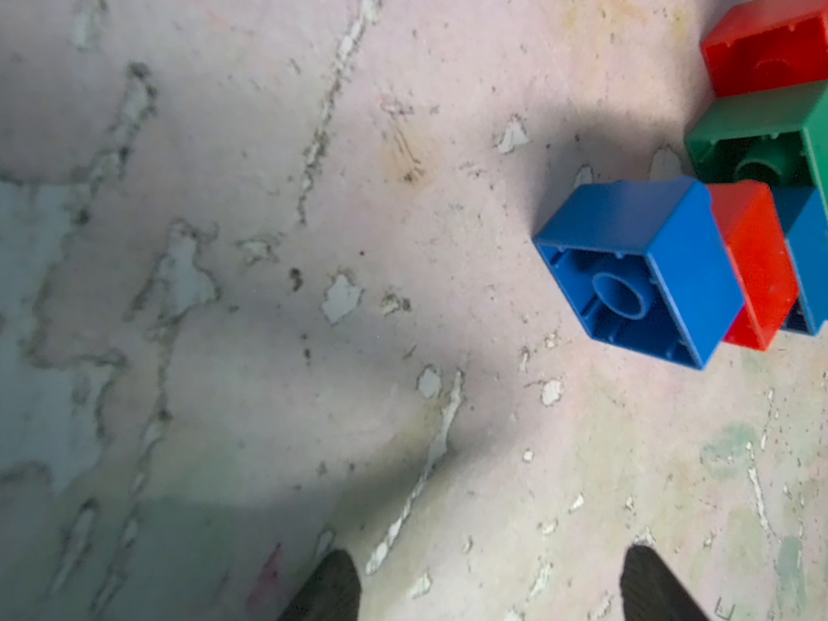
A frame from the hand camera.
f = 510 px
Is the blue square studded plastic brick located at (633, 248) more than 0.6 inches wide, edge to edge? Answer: yes
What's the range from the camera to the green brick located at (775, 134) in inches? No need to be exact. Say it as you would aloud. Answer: five inches
